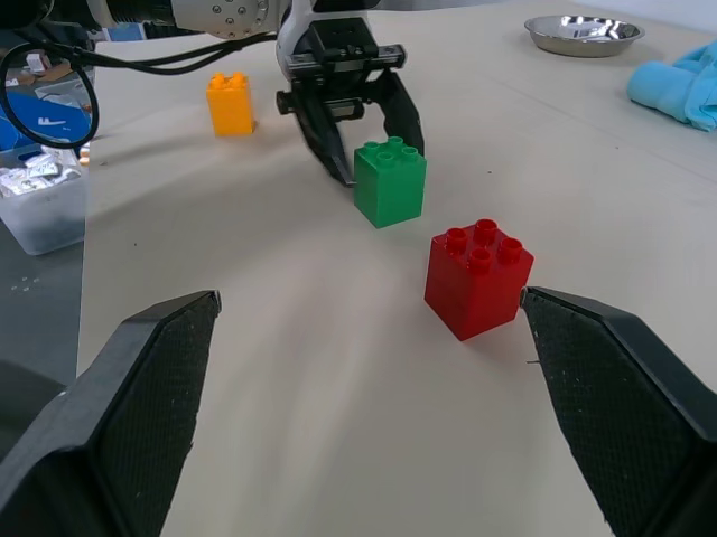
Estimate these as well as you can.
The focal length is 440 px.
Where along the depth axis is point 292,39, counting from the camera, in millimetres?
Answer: 278 millimetres
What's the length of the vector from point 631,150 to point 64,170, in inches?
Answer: 56.5 inches
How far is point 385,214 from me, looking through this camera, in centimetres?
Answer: 25.9 centimetres
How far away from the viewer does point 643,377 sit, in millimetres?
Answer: 64 millimetres
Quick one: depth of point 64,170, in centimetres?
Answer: 128.9 centimetres
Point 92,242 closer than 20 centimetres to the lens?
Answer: no
